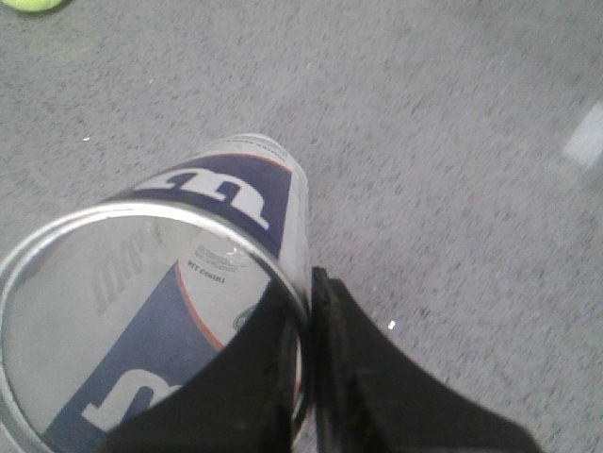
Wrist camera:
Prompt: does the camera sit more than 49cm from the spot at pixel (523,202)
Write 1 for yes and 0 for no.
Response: 0

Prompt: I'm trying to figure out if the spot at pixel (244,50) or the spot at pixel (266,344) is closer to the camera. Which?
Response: The spot at pixel (266,344) is in front.

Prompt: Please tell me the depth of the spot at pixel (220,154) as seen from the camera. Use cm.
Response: It's 17.1cm away.

